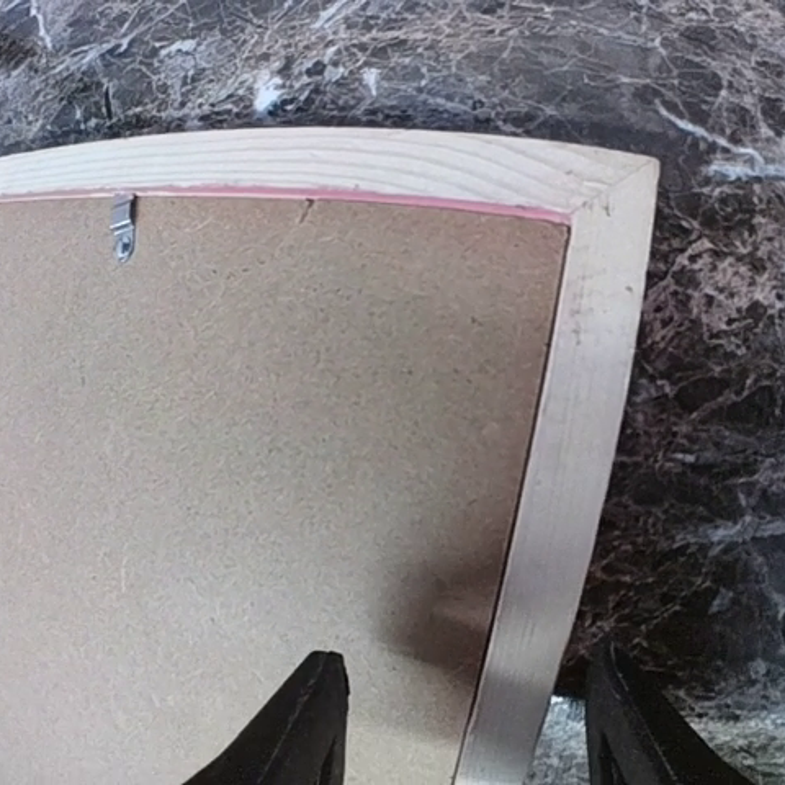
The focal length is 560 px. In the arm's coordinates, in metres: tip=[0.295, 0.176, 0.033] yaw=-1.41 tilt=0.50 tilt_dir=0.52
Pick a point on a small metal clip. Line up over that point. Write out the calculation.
Small metal clip: pixel (121, 224)
Where the gripper would land: (476, 654)
Gap right in the image ~ -0.094 m
Gap up in the image ~ 0.098 m
Image right, in the arm's axes = (cos(yaw), sin(yaw)) = (cos(-1.41), sin(-1.41)) = (0.160, -0.987)
Image up, in the arm's axes = (-sin(yaw), cos(yaw)) = (0.987, 0.160)
Move = gap right * image right + gap up * image up = -0.094 * (0.160, -0.987) + 0.098 * (0.987, 0.160) = (0.082, 0.108) m
New position = tip + move = (0.295, 0.176) + (0.082, 0.108) = (0.377, 0.284) m
Length of the move = sqrt(0.082**2 + 0.108**2) = 0.136 m
Lined up to begin with (within 0.02 m)? 0.136 >= 0.02, so no
